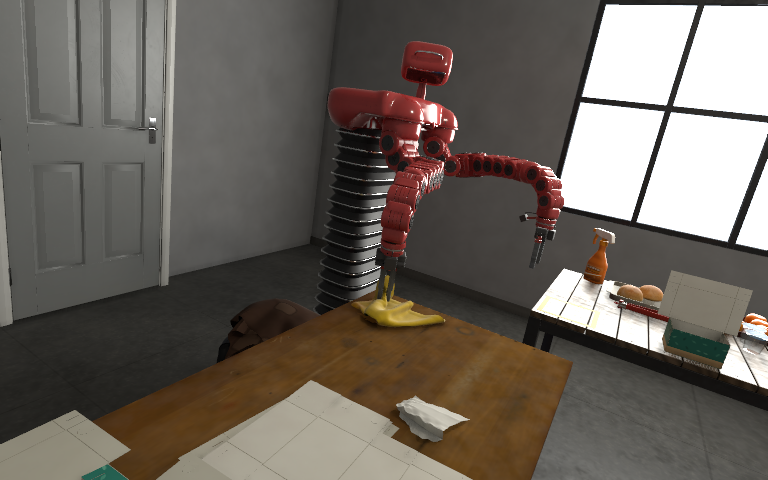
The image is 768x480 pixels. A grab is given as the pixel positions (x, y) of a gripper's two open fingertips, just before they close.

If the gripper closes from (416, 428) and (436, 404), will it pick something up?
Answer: Yes

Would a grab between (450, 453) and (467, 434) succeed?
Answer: No

